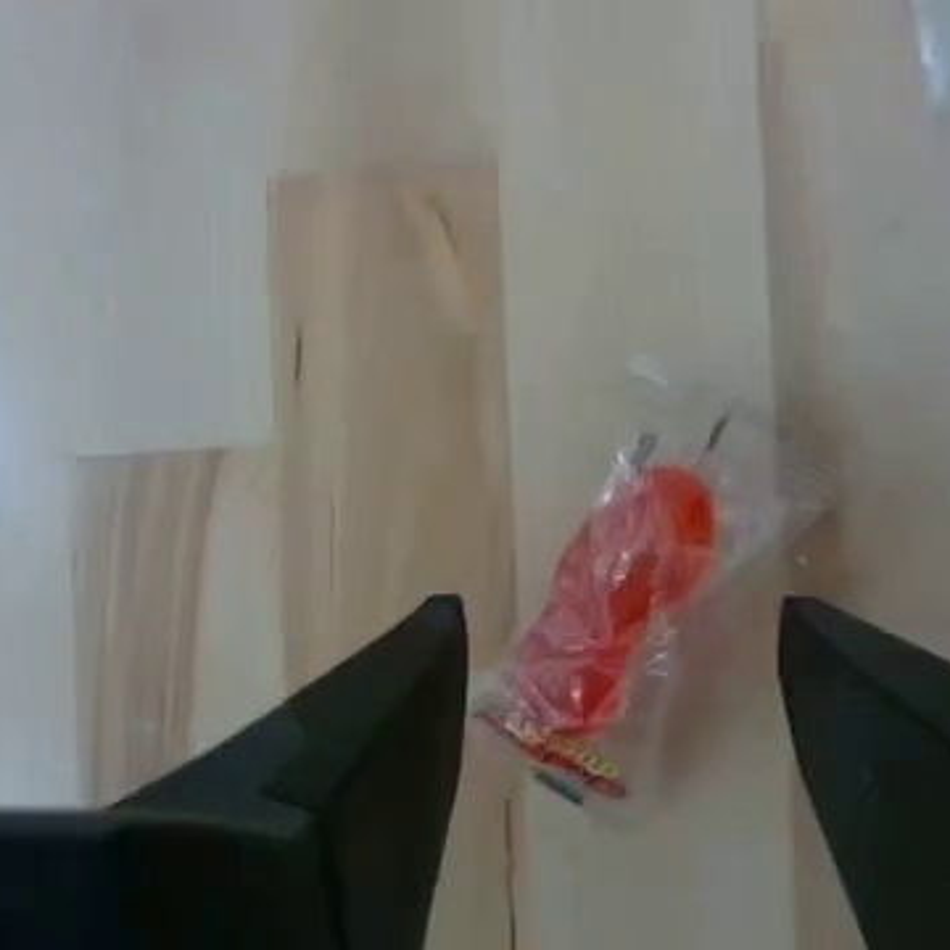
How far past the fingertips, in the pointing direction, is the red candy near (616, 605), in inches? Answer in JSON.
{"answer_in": 1.0}
